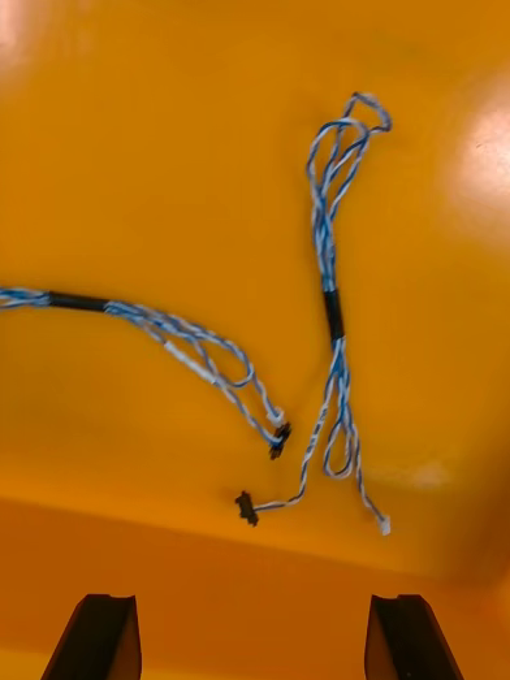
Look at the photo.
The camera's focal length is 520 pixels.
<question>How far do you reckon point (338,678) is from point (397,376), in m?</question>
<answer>approximately 0.116 m</answer>
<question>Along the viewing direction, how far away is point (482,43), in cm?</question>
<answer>approximately 16.7 cm</answer>
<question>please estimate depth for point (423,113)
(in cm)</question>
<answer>approximately 17.3 cm</answer>
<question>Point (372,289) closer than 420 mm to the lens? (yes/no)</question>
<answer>yes</answer>
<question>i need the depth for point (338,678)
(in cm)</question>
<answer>approximately 18.4 cm</answer>
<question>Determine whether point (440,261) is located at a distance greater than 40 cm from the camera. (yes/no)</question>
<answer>no</answer>
